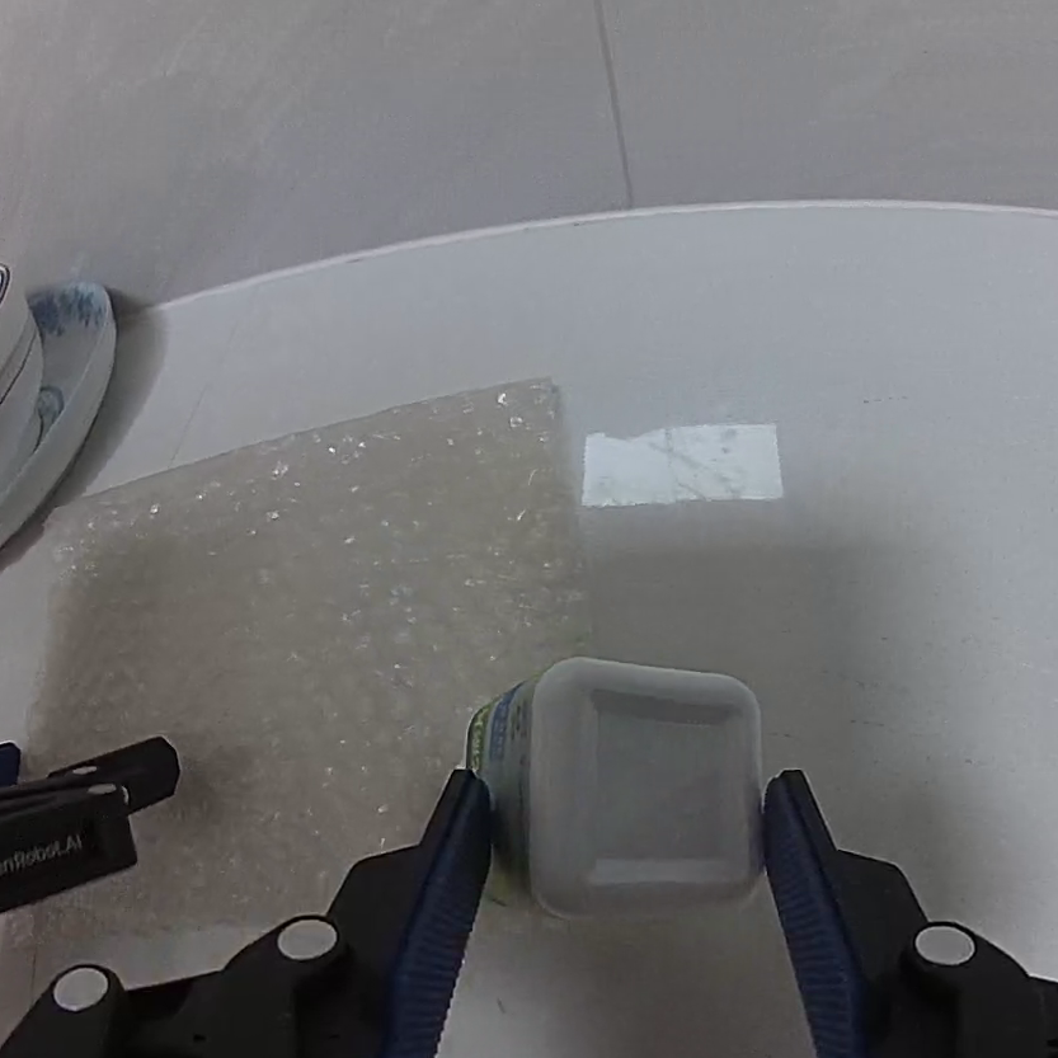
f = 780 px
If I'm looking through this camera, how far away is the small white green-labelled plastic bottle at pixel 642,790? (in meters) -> I'd say 0.104 m.
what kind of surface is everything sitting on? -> it's a smooth, whitish tabletop with a curved edge.
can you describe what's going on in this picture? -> a gripper with dark blue ridged pads has its fingers on either side of a small white container with a rounded square end. bubble wrap lies on the pale surface next to it, with part of a second black gripper at the left. some white dishes with blue patterns are partly visible at the left edge.
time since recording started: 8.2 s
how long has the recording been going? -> it's been going for 8.2 seconds.
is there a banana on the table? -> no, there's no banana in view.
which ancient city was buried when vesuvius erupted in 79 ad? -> pompeii was buried by that eruption, along with nearby towns like herculaneum.
